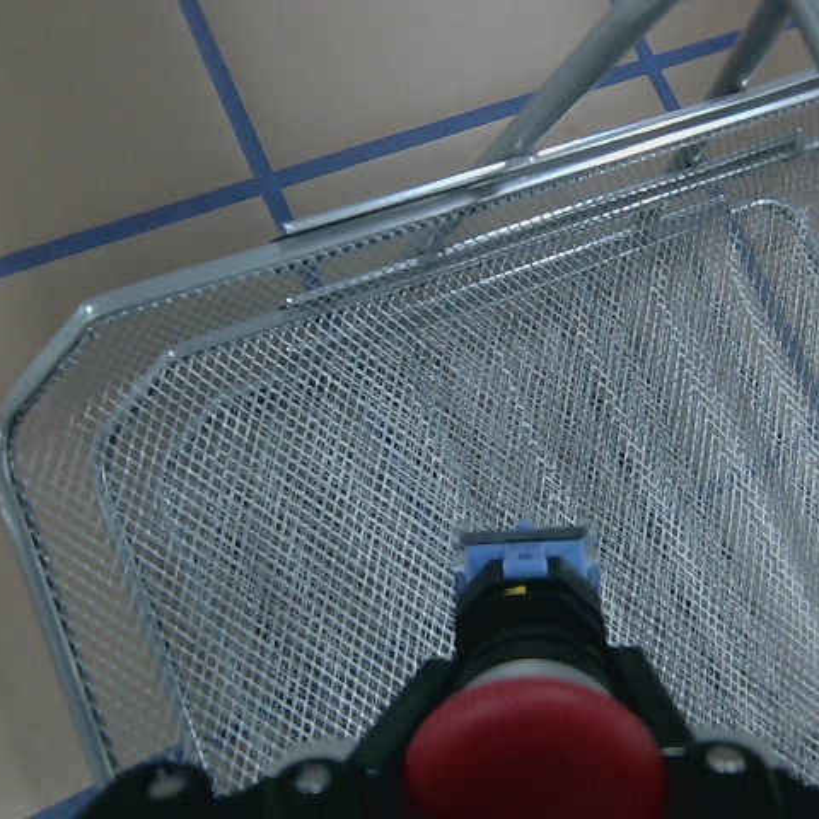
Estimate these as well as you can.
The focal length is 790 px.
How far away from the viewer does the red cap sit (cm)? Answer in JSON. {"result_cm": 11.8}
